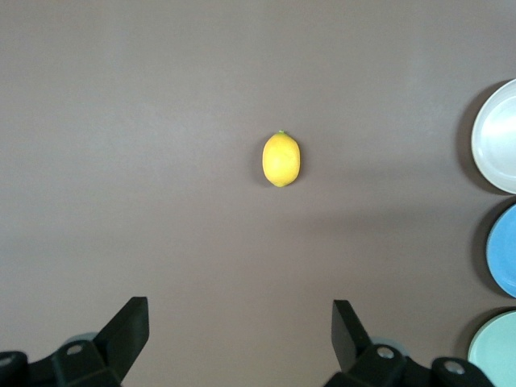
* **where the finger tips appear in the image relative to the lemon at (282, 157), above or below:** below
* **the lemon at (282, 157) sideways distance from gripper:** right 4.4 cm
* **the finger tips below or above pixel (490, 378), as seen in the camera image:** above
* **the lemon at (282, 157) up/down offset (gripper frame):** up 9.5 cm
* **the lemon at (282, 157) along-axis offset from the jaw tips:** 33.6 cm
